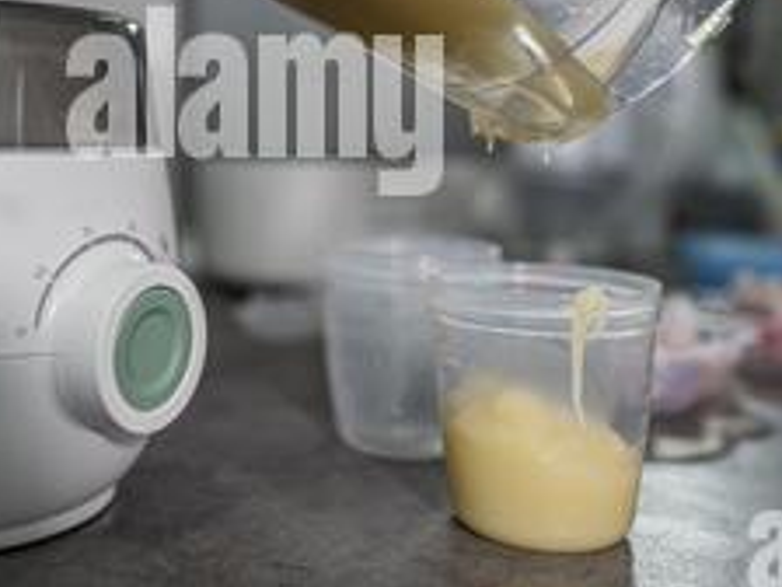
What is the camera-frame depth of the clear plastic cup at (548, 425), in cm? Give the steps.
Opposite edges: (548, 265), (548, 553)
Real size across the line of sight ≈ 12.4 cm
Apparent size = 553 − 265 = 288 px
Focal length ≈ 1050 px
Distance = focal length × real size / apparent size = 1050 × 12.4 / 288 = 45.2 cm
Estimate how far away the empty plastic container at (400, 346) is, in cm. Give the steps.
Opposite edges: (411, 234), (411, 460)
Real size across the line of sight ≈ 12.8 cm
Apparent size = 460 − 234 = 226 px
Distance = focal length × real size / apparent size = 1050 × 12.8 / 226 = 59.5 cm
